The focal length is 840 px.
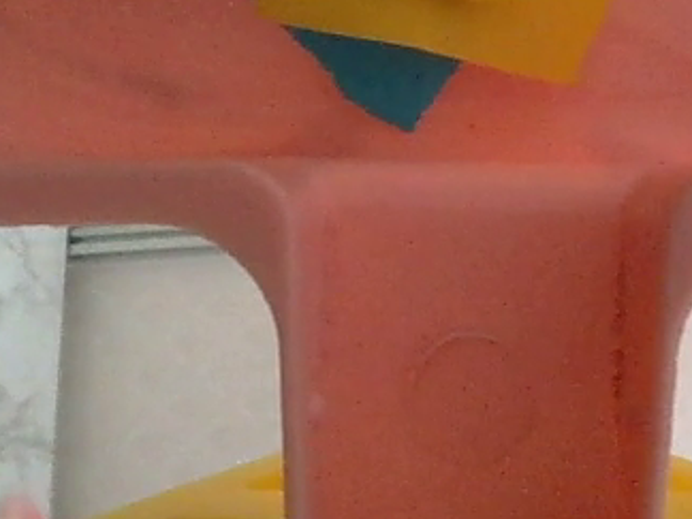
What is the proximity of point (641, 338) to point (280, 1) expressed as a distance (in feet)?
0.161

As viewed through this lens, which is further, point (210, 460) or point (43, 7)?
point (210, 460)

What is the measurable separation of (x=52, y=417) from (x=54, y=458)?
0.049 m

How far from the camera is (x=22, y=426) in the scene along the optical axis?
792 mm

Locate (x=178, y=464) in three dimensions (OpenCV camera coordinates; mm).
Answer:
(-162, 201, 864)

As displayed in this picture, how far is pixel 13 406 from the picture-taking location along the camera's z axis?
0.780m

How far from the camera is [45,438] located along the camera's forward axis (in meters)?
0.839

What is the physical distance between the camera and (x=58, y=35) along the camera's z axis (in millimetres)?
87

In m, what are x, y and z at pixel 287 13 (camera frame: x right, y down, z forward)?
(-0.006, -0.024, 0.083)

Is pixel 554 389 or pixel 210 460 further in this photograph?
pixel 210 460

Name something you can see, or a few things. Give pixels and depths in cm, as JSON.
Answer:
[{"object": "pink dustpan", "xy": [468, 419], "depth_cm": 5.8}]

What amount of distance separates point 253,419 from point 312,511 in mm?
826

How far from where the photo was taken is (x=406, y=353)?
5.8 cm

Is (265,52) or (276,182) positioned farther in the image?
(265,52)

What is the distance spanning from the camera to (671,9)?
79 millimetres

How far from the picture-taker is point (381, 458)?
5.9cm

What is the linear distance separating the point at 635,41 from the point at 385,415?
1.83 inches

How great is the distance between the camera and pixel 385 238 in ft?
0.185
